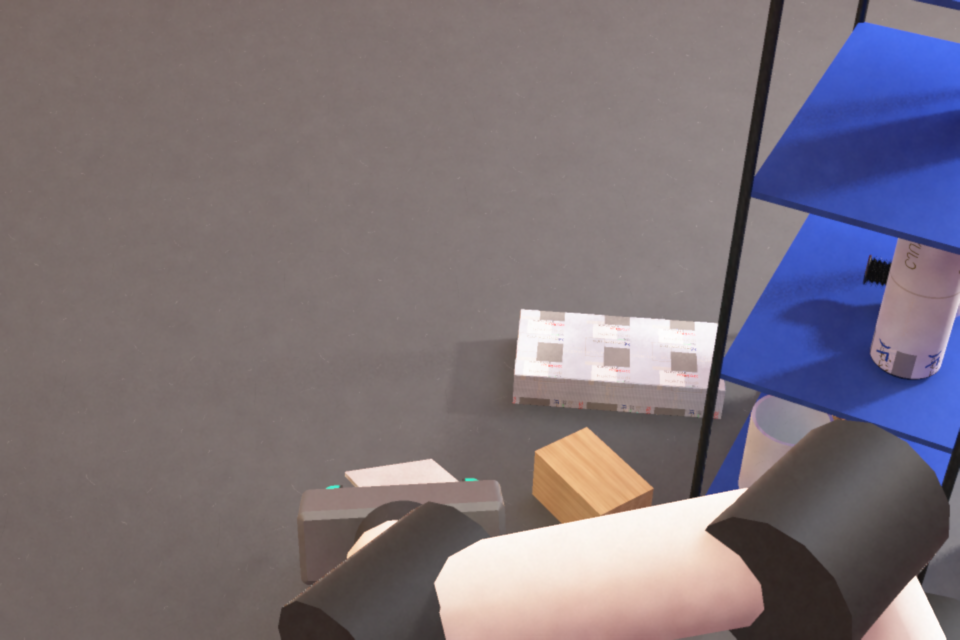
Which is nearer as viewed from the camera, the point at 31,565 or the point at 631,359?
the point at 31,565

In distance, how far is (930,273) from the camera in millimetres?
993

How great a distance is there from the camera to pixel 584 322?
132.1 centimetres

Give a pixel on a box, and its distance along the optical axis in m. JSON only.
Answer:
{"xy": [614, 363], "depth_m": 1.274}

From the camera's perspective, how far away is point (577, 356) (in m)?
1.280

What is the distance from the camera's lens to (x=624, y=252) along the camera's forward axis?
1.475 m

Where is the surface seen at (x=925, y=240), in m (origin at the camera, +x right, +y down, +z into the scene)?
(0.292, -0.052, 0.918)

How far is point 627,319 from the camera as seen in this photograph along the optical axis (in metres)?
1.326

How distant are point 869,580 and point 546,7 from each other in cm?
134.4

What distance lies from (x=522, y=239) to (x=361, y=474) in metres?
0.468

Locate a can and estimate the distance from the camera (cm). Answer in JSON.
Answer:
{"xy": [916, 311], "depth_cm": 101.5}

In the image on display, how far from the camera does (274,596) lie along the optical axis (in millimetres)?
1093

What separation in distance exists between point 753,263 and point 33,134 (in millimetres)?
840

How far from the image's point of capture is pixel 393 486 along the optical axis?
3.227ft

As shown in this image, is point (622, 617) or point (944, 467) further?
point (944, 467)

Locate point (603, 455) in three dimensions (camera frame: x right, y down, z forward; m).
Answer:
(0.102, 0.112, 1.157)

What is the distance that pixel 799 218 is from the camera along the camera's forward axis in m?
1.535

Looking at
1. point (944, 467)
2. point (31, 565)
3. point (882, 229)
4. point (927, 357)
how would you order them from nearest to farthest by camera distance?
point (882, 229), point (927, 357), point (31, 565), point (944, 467)

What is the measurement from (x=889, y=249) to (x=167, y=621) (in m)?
0.667
